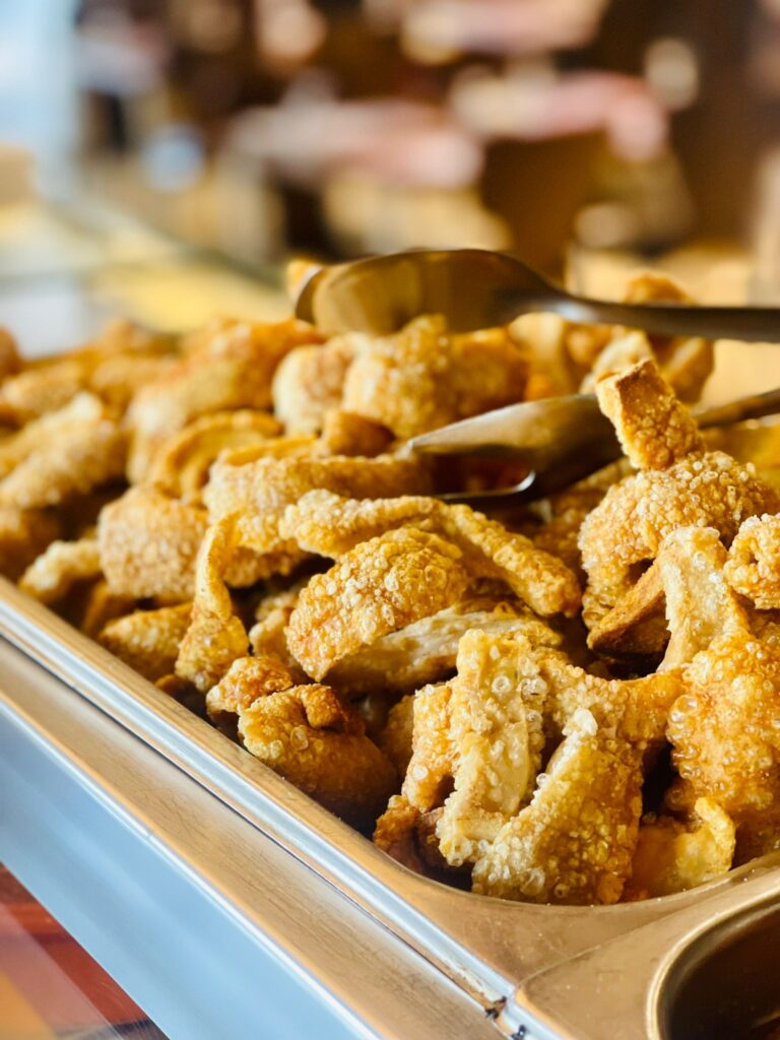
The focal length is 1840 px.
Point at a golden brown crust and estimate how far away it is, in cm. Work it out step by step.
Pixel: (434, 377)
Endpoints: (344, 391), (527, 364)
Size in pixels = sqrt((527 - 344)^2 + (391 - 364)^2) = 185 px
Actual size ≈ 5.7 cm
Distance = focal length * actual size / size in pixels = 1840 * 5.7 / 185 = 56.7 cm
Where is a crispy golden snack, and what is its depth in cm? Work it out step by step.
Pixel: (448, 522)
Endpoints: (290, 508), (575, 578)
Size in pixels = sqrt((575 - 290)^2 + (578 - 508)^2) = 293 px
Actual size ≈ 7.6 cm
Distance = focal length * actual size / size in pixels = 1840 * 7.6 / 293 = 47.7 cm
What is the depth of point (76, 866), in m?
0.446
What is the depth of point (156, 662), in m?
0.509
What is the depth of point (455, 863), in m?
0.415
